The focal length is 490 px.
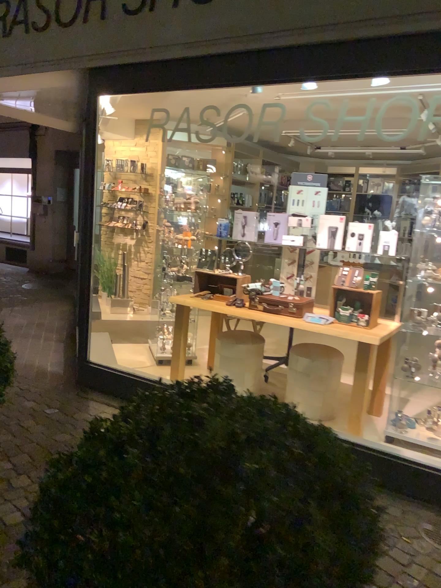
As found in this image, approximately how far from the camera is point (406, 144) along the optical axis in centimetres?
259

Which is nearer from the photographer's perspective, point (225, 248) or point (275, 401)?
point (275, 401)

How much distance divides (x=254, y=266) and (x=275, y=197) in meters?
0.63

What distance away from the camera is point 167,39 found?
3109 mm

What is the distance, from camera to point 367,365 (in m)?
3.61

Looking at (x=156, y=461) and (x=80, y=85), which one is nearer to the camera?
(x=156, y=461)

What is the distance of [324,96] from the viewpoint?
281 cm

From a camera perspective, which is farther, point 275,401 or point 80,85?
point 80,85

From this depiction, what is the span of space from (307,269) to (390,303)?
0.71 metres

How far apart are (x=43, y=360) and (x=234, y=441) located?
12.1ft

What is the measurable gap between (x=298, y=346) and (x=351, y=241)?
2.91 ft

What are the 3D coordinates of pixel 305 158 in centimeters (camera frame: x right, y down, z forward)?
(51, -77, 294)

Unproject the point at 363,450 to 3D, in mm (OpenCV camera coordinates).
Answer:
(806, 915, 2758)

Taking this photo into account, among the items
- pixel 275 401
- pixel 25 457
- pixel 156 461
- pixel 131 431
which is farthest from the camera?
pixel 25 457

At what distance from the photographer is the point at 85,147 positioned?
3.67 metres

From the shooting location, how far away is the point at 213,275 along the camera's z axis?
4.09m

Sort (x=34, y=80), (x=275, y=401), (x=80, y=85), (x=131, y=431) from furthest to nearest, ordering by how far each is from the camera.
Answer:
(x=34, y=80)
(x=80, y=85)
(x=275, y=401)
(x=131, y=431)

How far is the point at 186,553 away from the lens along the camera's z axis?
890 millimetres

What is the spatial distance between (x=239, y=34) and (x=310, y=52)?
456mm

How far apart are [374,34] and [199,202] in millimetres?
2242

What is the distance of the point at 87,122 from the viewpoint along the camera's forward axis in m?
3.63

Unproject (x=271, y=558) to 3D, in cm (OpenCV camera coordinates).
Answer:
(10, 50, 91)

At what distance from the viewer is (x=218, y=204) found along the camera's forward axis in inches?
174
